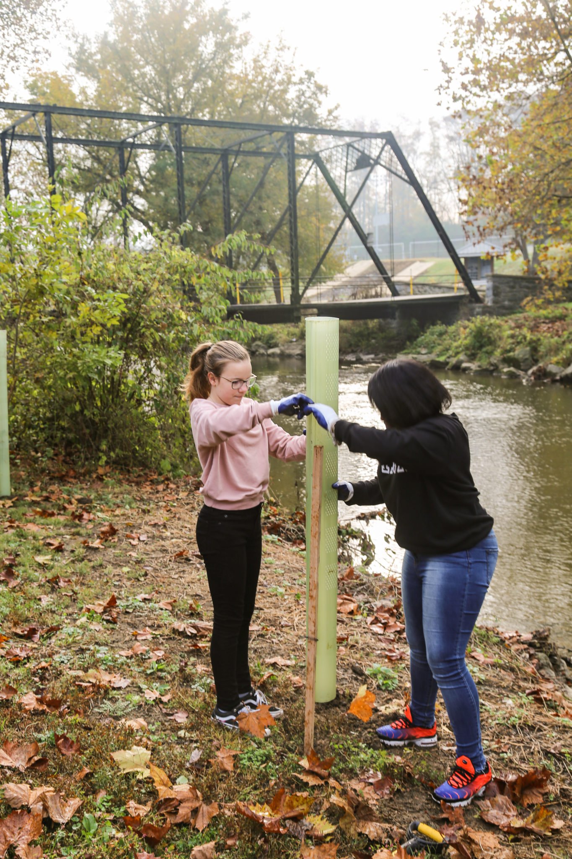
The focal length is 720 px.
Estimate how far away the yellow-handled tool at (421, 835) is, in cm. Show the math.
Edge pixels: (402, 843), (446, 843)
Real size across the line of sight ~ 14.8 cm
Size in the image = 446 - 402 = 44 px
Distance = focal length * real size / size in the image = 720 * 14.8 / 44 = 242.2 cm
